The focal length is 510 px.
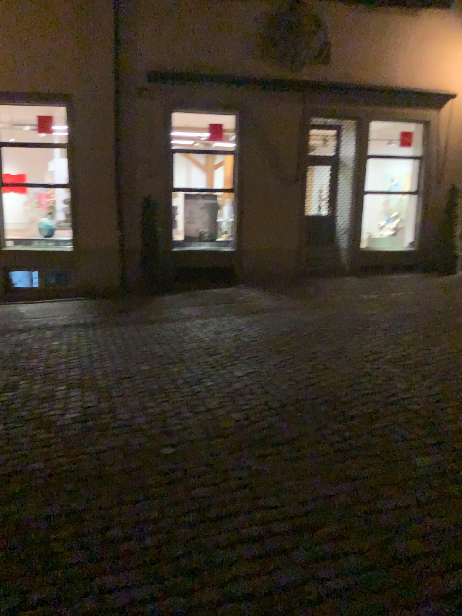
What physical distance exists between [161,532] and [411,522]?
4.19 ft

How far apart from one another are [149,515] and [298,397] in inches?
82.6

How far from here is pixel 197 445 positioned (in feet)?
11.8

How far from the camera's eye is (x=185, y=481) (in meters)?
3.10

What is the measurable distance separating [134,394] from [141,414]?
0.49 meters

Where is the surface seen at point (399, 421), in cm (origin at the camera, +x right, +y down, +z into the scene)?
(130, 92, 391)

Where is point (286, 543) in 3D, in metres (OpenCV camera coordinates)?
(0.27, 1.17, 2.47)

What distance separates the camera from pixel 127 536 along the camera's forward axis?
2.58 m

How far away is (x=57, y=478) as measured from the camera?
3.24 meters

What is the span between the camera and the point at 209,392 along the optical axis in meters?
4.73

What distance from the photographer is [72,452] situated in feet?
11.8

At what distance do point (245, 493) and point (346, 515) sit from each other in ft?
1.90

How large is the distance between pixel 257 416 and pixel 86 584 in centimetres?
209

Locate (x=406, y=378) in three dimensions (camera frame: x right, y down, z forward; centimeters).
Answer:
(171, 74, 494)

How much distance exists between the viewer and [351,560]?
7.63 ft

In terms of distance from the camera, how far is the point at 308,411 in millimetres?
4203

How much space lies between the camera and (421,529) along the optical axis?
2535 mm
